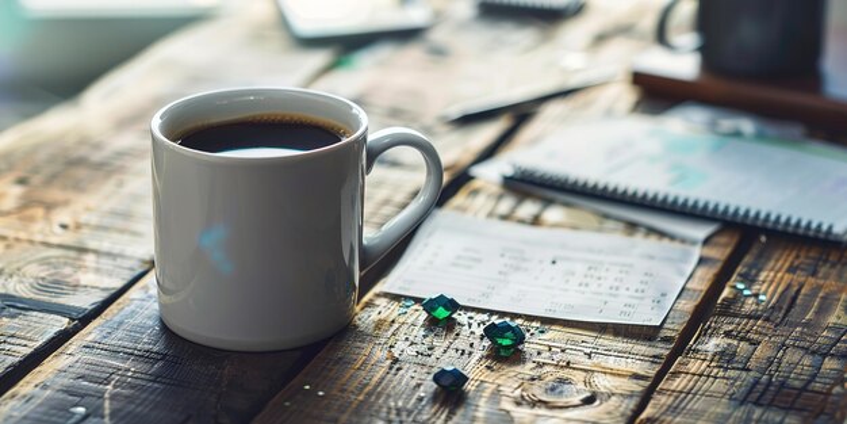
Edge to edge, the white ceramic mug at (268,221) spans 11.5 cm.
